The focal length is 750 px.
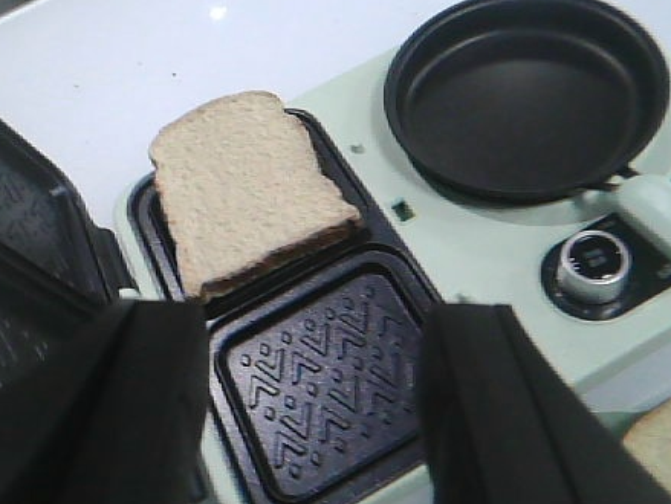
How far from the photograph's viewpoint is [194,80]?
0.61m

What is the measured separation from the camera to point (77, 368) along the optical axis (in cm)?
9.2

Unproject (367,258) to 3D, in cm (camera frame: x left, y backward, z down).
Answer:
(-1.8, -42.4, 0.4)

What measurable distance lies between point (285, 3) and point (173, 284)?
12.41 inches

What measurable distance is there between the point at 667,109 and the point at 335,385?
24.7 centimetres

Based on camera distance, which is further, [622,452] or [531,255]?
[531,255]

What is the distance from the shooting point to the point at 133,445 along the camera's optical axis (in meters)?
0.09

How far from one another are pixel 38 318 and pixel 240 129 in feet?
0.65

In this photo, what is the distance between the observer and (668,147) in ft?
1.40

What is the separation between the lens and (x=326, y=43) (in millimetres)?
605

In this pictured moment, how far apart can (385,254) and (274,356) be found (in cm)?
8.4

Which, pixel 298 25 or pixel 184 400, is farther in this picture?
pixel 298 25

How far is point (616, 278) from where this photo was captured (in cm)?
37.0

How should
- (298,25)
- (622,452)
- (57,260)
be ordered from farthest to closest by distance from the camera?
1. (298,25)
2. (57,260)
3. (622,452)

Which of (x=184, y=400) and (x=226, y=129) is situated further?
(x=226, y=129)

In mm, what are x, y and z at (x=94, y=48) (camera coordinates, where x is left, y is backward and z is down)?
(215, -653, -181)

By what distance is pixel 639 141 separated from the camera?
0.42 meters

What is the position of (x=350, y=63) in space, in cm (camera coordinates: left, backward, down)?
(-1.2, -58.7, -15.0)

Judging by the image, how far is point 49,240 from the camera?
0.36m

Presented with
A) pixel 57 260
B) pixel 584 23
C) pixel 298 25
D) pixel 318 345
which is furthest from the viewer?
pixel 298 25

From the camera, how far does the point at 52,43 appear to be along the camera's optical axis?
66.5cm

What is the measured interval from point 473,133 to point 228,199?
0.504ft

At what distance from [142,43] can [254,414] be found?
38.8cm
